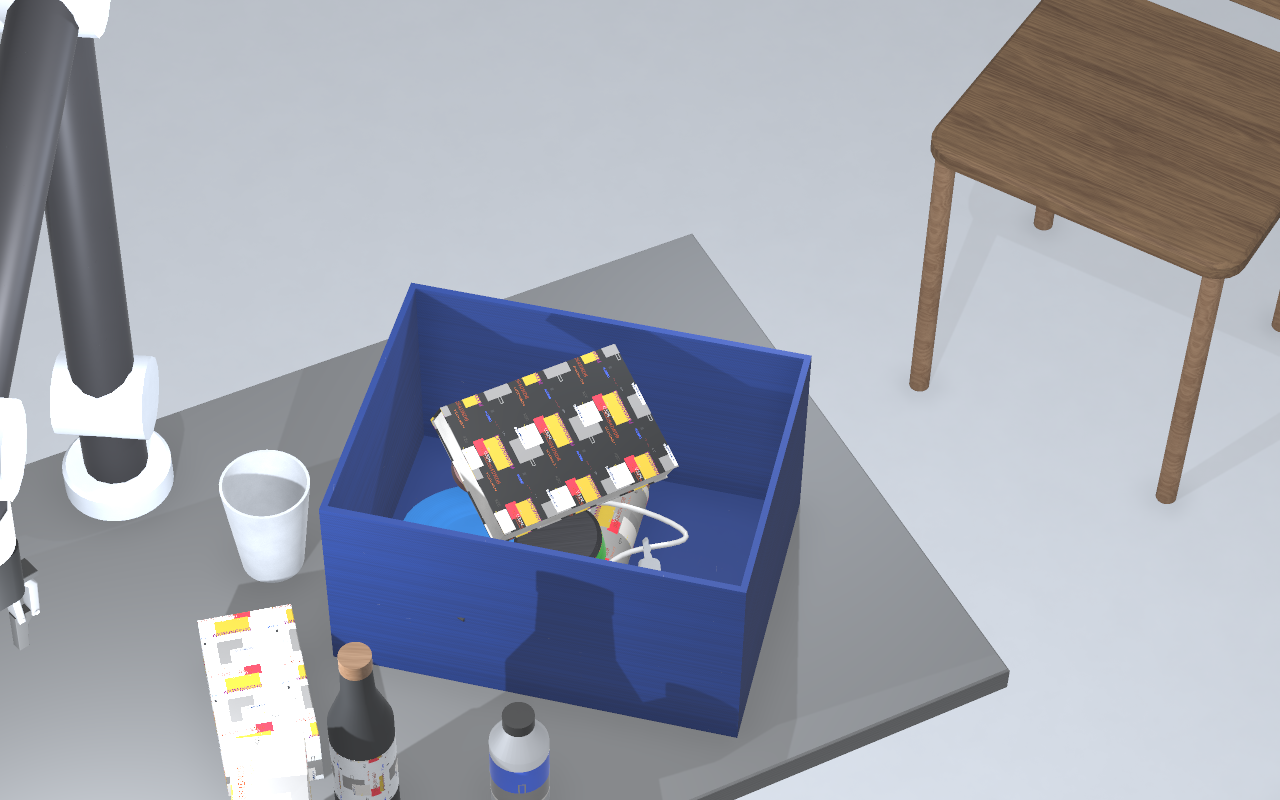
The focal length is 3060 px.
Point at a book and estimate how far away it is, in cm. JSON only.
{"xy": [554, 443], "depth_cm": 287.1}
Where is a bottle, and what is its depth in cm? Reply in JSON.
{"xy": [361, 732], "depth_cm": 271.9}
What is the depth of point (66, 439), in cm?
418.8
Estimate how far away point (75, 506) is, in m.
3.081
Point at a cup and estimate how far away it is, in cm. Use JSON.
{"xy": [267, 512], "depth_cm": 304.1}
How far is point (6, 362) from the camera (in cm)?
247.4
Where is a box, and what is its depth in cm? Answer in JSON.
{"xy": [258, 680], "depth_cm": 286.1}
